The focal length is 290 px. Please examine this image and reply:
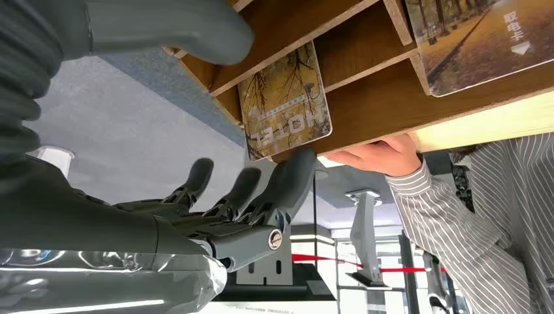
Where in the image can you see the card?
(285, 103)

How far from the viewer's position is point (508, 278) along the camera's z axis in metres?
0.38
